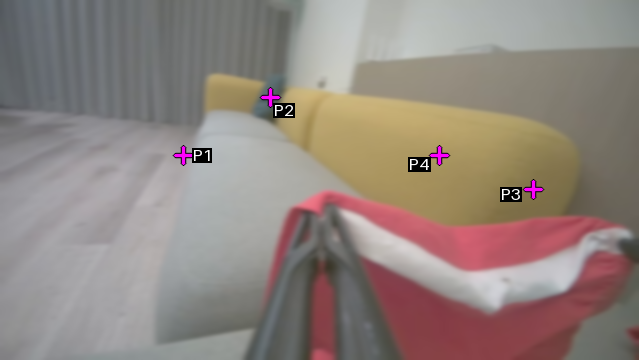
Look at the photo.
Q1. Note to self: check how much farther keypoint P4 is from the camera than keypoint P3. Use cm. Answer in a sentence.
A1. Depth-wise, keypoint P4 exceeds keypoint P3 by 13 cm.

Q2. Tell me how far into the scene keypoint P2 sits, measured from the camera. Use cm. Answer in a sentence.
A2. From the lens, keypoint P2 is about 214 cm away.

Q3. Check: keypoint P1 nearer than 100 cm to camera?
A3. Nope

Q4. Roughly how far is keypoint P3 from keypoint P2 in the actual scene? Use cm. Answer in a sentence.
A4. distance from keypoint P3 to keypoint P2 is roughly 204 cm

